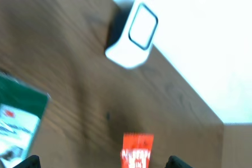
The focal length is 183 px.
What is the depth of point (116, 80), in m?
0.435
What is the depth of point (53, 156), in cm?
31.5
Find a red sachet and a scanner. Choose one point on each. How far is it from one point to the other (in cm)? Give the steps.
Red sachet: pixel (137, 167), depth ≈ 17.2 cm
Scanner: pixel (137, 34), depth ≈ 38.5 cm
Difference in the image plane ≈ 21.0 cm
Depth difference = 38.5 - 17.2 = 21.3 cm
Straight-line distance = √(difference in the image plane² + depth difference²) = √(21.0² + 21.3²) = 29.9 cm
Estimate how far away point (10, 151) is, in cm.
25.8
